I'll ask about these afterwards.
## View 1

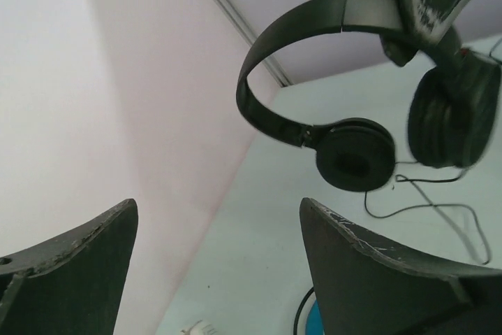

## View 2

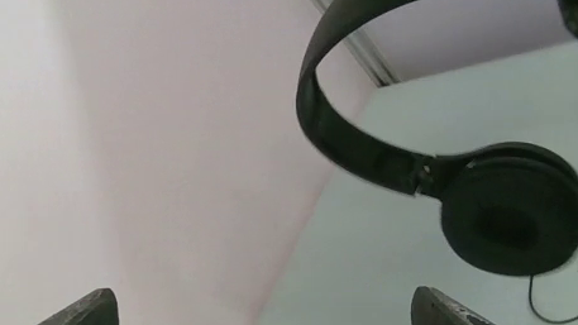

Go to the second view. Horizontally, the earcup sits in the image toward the right.
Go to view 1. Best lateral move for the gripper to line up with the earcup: right.
